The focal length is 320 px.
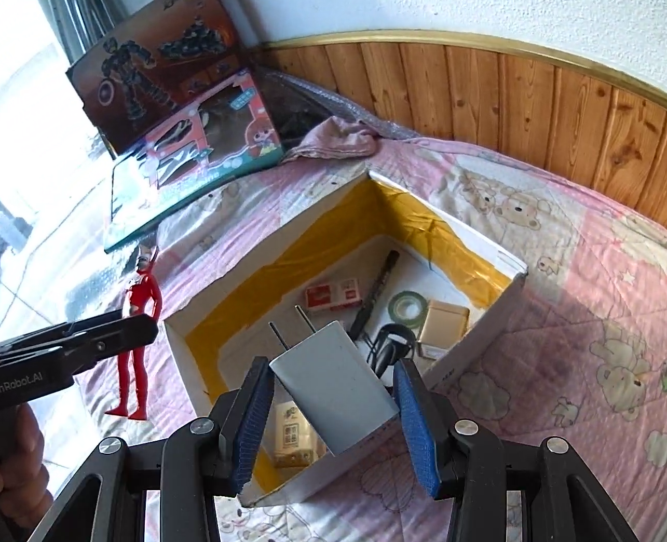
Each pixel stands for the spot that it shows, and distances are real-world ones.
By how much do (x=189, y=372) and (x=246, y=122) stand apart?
529mm

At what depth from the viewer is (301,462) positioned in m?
0.270

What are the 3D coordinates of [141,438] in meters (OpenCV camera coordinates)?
(-0.277, 0.239, 0.355)

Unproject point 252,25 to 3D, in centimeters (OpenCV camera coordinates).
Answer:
(-20.2, -62.6, 61.7)

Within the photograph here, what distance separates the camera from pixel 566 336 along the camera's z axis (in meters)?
0.300

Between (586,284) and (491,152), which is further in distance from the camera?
(491,152)

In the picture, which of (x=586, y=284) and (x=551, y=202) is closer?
(x=586, y=284)

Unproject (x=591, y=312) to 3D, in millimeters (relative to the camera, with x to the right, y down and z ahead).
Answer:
(325, 49, 303)

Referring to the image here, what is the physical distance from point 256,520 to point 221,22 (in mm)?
950

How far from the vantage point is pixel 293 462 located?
276 mm

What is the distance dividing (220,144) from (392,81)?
14.78 inches

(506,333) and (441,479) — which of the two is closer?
(441,479)

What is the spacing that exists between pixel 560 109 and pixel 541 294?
11.21 inches

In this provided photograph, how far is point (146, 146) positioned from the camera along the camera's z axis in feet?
2.226

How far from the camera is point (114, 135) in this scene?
656 millimetres

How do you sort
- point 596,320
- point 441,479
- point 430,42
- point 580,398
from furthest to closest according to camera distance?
point 430,42, point 596,320, point 580,398, point 441,479

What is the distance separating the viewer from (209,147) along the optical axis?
2.050 ft

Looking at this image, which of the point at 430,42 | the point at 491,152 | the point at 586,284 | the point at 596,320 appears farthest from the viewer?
the point at 491,152

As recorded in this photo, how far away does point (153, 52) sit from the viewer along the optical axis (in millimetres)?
563

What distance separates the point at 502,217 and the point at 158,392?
0.578 meters

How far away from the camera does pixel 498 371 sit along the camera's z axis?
1.002 ft

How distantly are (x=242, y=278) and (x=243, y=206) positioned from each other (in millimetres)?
279

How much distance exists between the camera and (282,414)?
0.316 metres
